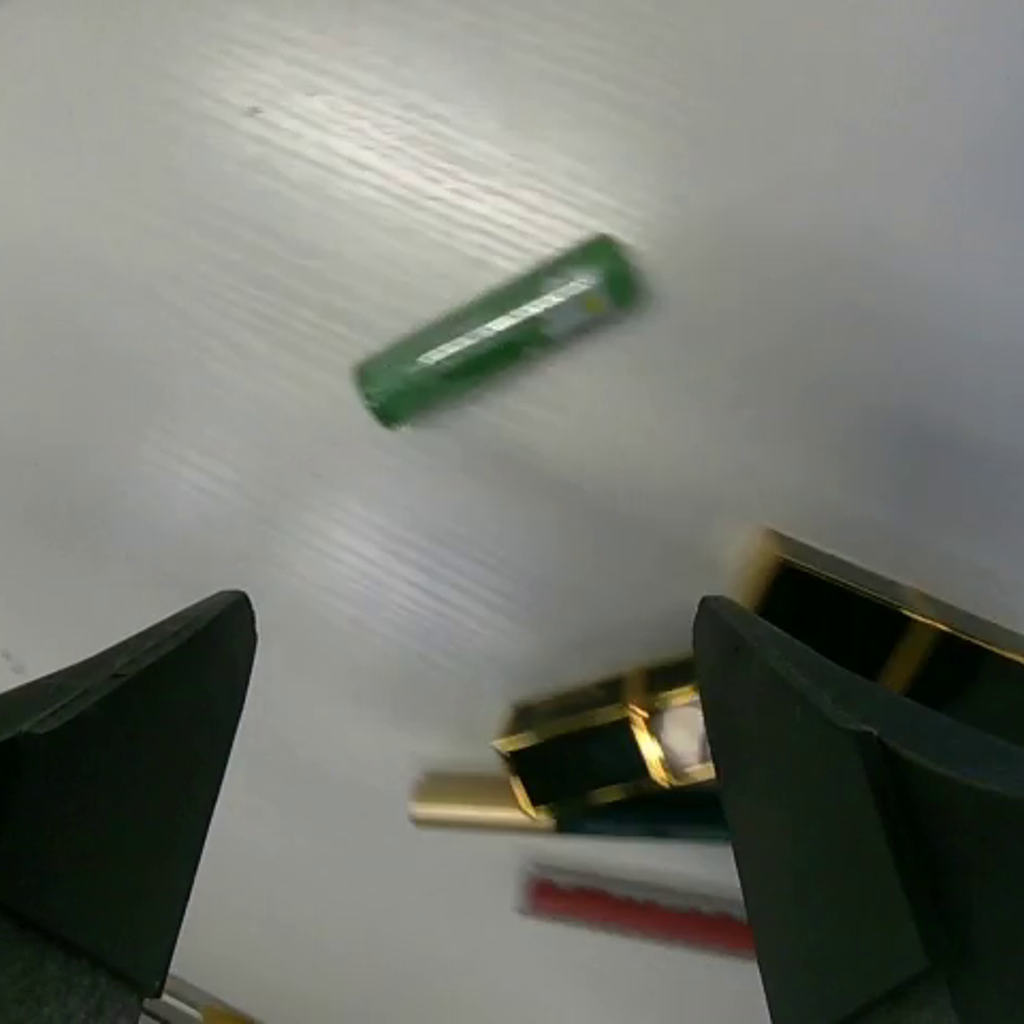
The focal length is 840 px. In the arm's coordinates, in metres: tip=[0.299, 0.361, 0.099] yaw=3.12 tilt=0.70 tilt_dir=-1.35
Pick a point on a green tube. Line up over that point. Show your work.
Green tube: at (585, 286)
Where the gripper would land: (536, 528)
Error right in the image ≈ 0.013 m
Error up in the image ≈ 0.059 m
Image right, in the arm's axes = (cos(yaw), sin(yaw)) = (cos(3.12), sin(3.12)) = (-1.000, 0.022)
Image up, in the arm's axes = (-sin(yaw), cos(yaw)) = (-0.022, -1.000)
Move = error right × image right + error up × image up = 0.013 × (-1.000, 0.022) + 0.059 × (-0.022, -1.000) = (-0.014, -0.059) m
Goal = tip + move = (0.299, 0.361) + (-0.014, -0.059) = (0.285, 0.302) m
Length of the move = √((-0.014)² + (-0.059)²) = 0.061 m
Lined up before the move (within 0.02 m)? 0.061 ≥ 0.02, so no
